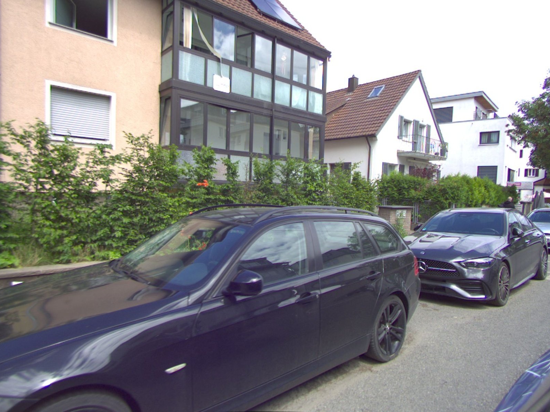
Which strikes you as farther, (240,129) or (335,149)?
(335,149)

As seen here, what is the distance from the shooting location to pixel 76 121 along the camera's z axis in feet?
28.9

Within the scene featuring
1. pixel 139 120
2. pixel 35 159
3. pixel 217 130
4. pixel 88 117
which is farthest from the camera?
pixel 217 130

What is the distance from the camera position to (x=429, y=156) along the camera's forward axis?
71.0 ft

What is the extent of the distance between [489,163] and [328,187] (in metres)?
25.2

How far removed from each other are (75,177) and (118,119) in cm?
486

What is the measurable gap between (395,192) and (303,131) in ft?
16.9

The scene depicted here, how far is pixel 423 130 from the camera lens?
2278 cm

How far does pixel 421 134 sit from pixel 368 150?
315cm

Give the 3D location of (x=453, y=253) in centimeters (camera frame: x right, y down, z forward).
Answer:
(265, 68, 517)

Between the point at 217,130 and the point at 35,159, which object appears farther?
the point at 217,130

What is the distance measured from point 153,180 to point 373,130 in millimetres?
15175

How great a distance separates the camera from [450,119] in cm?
3156

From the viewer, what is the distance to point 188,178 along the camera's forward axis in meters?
6.54

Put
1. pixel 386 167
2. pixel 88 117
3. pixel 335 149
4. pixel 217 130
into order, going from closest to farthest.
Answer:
pixel 88 117 < pixel 217 130 < pixel 386 167 < pixel 335 149

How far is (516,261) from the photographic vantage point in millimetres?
5648

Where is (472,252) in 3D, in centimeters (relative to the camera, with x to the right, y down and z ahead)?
(288, 66, 510)

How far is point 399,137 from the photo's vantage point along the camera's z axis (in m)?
20.3

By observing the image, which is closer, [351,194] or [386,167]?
[351,194]

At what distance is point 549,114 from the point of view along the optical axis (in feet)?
51.4

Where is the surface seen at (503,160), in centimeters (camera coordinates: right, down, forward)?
(1828, -354, 2801)

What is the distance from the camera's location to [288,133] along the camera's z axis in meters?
15.0

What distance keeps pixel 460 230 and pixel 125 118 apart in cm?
872
